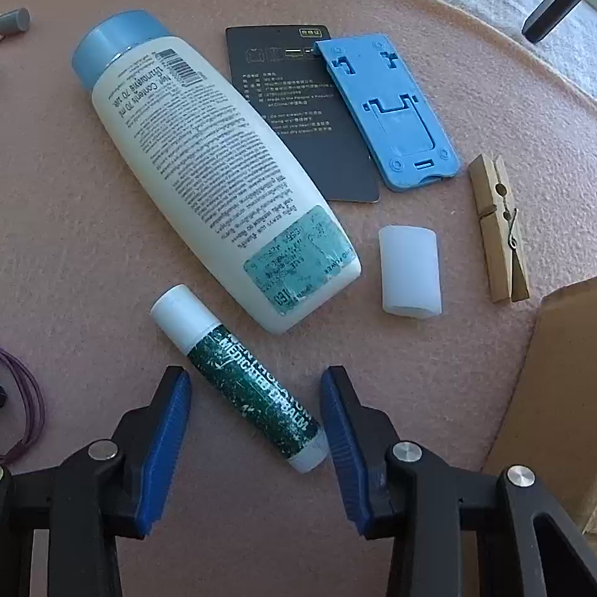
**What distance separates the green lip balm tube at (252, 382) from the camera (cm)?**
The green lip balm tube at (252, 382) sits about 11.2cm away.

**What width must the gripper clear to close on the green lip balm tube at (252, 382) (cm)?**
1.5cm, roughly.

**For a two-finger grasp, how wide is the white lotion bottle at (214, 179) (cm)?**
Probably around 4.6cm.

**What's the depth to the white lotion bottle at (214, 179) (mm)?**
It's roughly 114mm from the lens.

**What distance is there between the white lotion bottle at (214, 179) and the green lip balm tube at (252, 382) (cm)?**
~6.1cm

